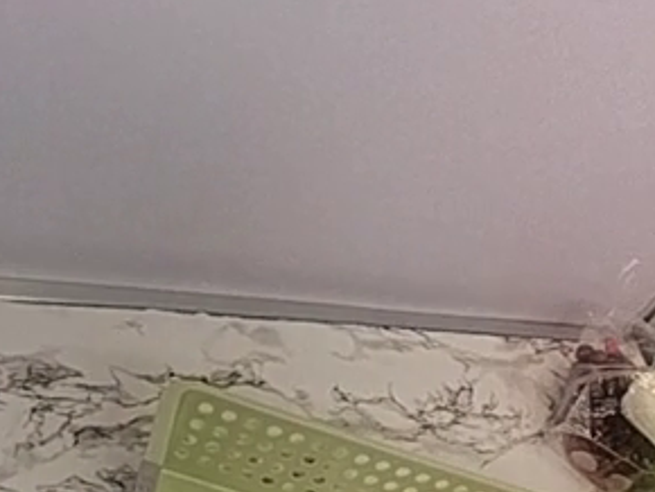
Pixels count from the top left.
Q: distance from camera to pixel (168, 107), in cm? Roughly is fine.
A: 51 cm.
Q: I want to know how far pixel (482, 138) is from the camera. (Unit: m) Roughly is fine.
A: It's 0.62 m away.
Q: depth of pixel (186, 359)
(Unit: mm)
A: I'd say 558 mm.
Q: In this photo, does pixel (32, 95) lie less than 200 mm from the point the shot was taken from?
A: no
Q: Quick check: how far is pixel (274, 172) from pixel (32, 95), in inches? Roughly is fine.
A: It's about 8 in.
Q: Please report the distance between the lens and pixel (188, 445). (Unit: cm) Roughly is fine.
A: Close to 46 cm.
